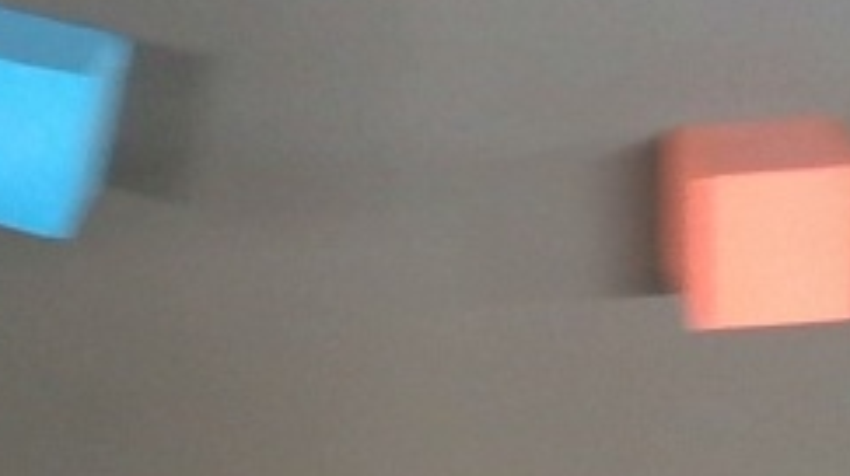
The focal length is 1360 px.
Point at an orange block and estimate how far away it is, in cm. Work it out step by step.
Position in the image: (774, 204)
Edges: (774, 120), (774, 323)
Size in pixels = 323 - 120 = 203 px
Physical size: about 7.7 cm
Distance from the camera = focal length * physical size / size in pixels = 1360 * 7.7 / 203 = 51.6 cm
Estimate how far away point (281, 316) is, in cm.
55.0
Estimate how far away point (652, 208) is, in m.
0.538
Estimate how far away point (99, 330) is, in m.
0.550
